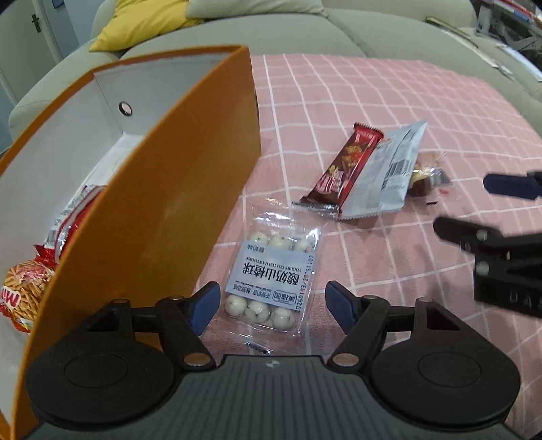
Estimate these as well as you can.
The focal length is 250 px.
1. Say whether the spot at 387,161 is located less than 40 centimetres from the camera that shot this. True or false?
True.
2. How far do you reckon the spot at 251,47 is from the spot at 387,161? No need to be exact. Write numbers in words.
Forty-three centimetres.
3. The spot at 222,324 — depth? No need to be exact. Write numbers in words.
Seventeen centimetres.
